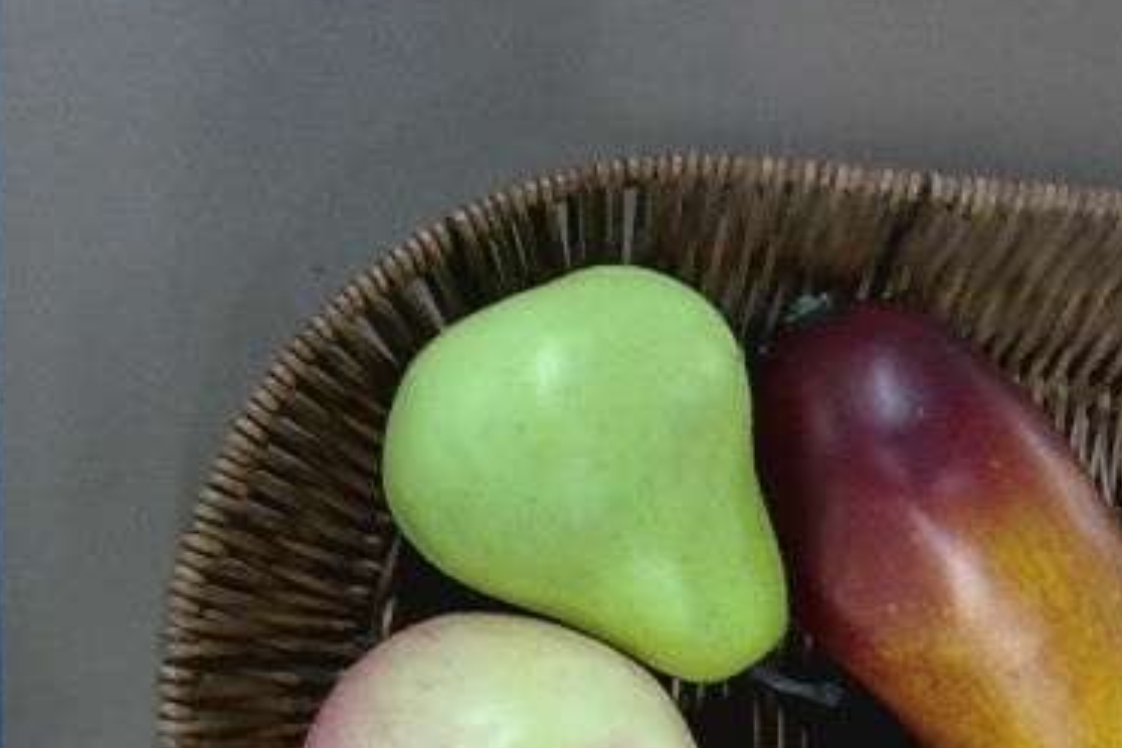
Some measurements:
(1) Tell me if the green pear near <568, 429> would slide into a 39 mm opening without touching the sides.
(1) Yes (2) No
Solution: 2
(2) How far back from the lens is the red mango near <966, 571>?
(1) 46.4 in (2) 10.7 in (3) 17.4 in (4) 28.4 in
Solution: 2
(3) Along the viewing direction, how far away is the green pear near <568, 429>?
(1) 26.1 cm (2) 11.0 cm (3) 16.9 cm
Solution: 1
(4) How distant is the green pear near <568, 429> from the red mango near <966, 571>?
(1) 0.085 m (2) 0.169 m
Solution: 1
